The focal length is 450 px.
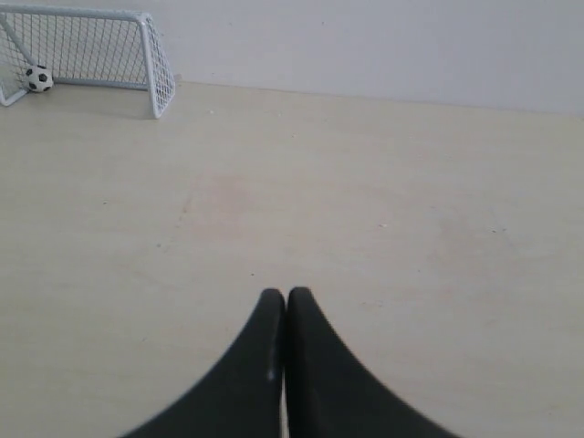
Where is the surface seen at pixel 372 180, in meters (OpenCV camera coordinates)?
(0.089, -0.022, 0.487)

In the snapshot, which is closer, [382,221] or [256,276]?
[256,276]

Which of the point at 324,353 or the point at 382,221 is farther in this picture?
the point at 382,221

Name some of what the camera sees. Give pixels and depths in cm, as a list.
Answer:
- goal (91, 50): 64.3 cm
- soccer ball (38, 78): 61.8 cm

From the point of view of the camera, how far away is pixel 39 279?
34.8cm

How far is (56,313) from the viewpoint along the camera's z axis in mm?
323

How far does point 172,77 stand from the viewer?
2.128 feet

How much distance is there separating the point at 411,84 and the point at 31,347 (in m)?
0.56

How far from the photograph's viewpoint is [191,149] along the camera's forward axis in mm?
523

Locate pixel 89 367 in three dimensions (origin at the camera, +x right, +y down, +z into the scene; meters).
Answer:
(-0.128, 0.106, 0.288)

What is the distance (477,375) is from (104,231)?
1.035ft

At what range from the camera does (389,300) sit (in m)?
0.35

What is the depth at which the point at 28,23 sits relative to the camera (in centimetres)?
61.0

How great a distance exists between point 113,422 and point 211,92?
19.47 inches

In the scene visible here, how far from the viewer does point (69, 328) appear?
0.31 meters

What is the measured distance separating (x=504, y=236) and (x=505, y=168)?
13.3 cm

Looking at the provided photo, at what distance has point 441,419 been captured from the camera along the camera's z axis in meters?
0.26

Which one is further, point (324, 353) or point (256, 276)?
point (256, 276)
